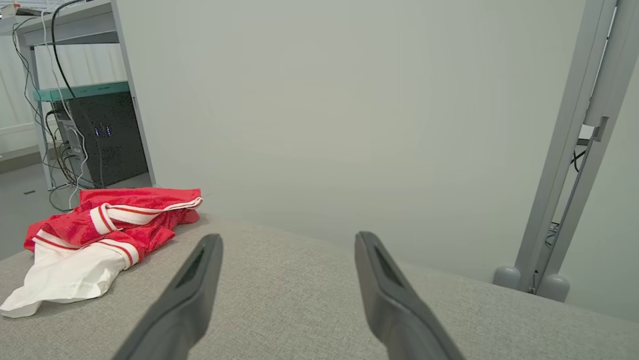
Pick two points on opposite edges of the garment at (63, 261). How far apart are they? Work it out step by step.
True size ≈ 24.1 cm
Edges: (3, 302), (171, 189)
Size in the image = √((171 - 3)² + (302 - 189)²) = 202 px
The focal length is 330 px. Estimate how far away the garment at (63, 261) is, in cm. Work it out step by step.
Distance = focal length × true size / size in the image = 330 × 24.1 / 202 = 39.4 cm
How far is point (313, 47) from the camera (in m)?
0.615
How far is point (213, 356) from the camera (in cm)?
25.3
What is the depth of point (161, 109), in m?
0.911
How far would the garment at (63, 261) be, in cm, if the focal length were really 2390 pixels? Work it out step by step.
Distance = focal length × true size / size in the image = 2390 × 24.1 / 202 = 285.1 cm
